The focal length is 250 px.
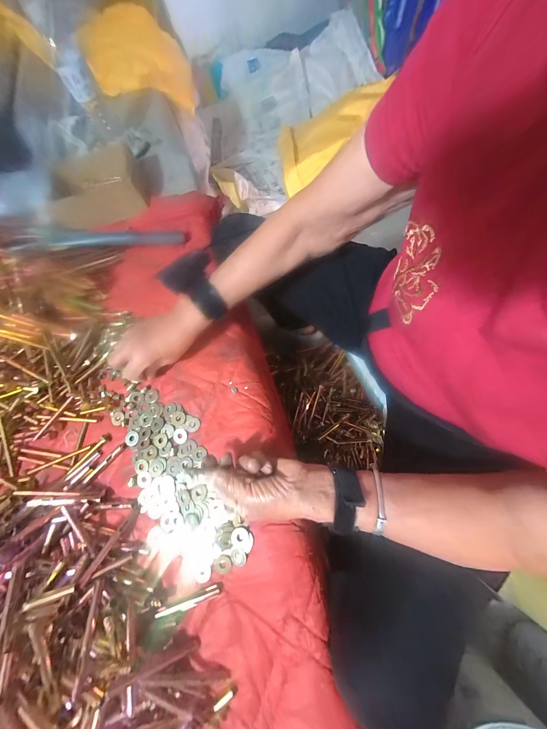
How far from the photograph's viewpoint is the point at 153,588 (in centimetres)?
30.3

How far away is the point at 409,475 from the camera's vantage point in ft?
0.927

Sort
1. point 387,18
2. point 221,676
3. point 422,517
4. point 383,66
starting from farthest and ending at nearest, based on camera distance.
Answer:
point 383,66 > point 387,18 > point 221,676 > point 422,517

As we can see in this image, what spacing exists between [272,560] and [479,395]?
0.298m

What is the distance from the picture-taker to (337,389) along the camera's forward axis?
2.109 feet

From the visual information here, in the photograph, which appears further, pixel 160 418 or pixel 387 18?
pixel 387 18

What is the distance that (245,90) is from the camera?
1058 millimetres

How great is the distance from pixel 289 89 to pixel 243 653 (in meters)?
1.713

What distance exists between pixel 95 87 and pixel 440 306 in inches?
35.33

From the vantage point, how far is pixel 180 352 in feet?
1.185

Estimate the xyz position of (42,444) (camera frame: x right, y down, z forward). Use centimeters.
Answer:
(-37.8, 13.1, 40.7)

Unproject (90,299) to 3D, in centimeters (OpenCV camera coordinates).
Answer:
(-35.0, -12.5, 47.6)

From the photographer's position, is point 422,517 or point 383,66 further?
point 383,66

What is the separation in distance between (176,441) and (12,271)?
1.358 ft

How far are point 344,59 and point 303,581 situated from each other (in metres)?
1.782

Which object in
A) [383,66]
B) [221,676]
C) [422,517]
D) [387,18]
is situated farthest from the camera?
[383,66]

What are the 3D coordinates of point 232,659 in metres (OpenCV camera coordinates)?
(-0.047, 0.331, 0.279)

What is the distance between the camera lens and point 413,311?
0.885 ft

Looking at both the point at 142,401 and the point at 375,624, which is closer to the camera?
the point at 375,624

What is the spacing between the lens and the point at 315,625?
0.902ft

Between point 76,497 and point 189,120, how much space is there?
120.0 cm

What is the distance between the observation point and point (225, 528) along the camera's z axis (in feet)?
1.037

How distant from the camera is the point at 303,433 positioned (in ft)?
1.905
